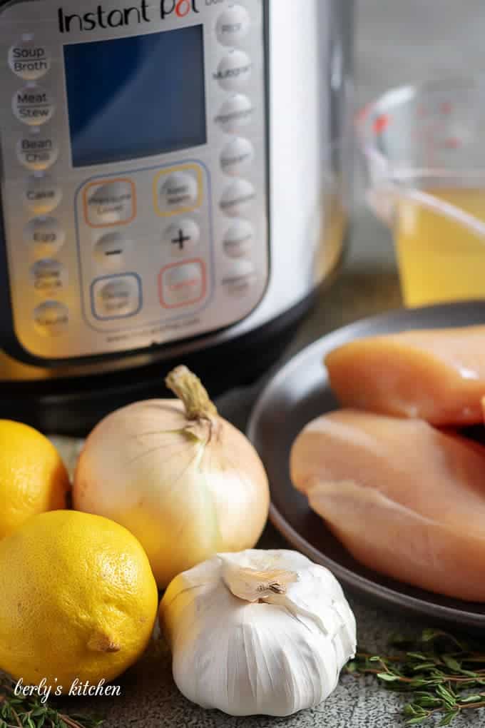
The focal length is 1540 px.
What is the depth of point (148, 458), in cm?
64.6
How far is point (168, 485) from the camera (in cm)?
63.9
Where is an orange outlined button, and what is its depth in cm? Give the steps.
Location: (110, 203)
Edge pixels: (84, 212), (135, 193)
Apparent size = √((135 − 84)² + (212 − 193)²) = 54 px
Actual size ≈ 2.4 cm
Distance = focal length × actual size / apparent size = 1540 × 2.4 / 54 = 68.4 cm
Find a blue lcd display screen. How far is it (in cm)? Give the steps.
Location: (135, 95)
Edge pixels: (70, 125), (202, 65)
Apparent size = √((202 − 70)² + (125 − 65)²) = 145 px
Actual size ≈ 6.4 cm
Distance = focal length × actual size / apparent size = 1540 × 6.4 / 145 = 68.0 cm
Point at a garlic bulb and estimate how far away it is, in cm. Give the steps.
Location: (257, 632)
Edge pixels: (161, 627), (355, 637)
Apparent size = √((355 − 161)² + (637 − 627)²) = 194 px
Actual size ≈ 7.4 cm
Distance = focal length × actual size / apparent size = 1540 × 7.4 / 194 = 58.7 cm
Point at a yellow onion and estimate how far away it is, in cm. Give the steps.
Location: (175, 478)
Edge pixels: (101, 422), (256, 542)
Apparent size = √((256 − 101)² + (542 − 422)²) = 196 px
Actual size ≈ 8.3 cm
Distance = focal length × actual size / apparent size = 1540 × 8.3 / 196 = 65.2 cm
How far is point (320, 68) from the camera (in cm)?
74.6
